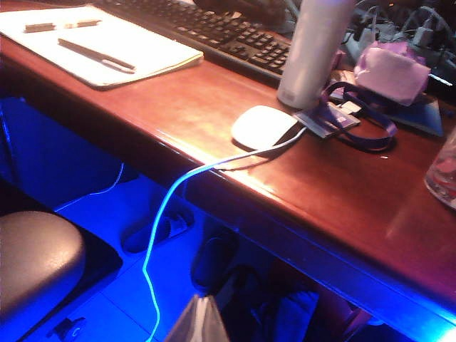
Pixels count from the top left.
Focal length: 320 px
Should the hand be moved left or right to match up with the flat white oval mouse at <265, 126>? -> right
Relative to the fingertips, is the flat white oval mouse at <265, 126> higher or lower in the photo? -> higher
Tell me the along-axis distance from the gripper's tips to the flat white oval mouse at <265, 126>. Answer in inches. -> 12.5in
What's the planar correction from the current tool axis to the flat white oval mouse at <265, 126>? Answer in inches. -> right by 1.8in; down by 2.6in
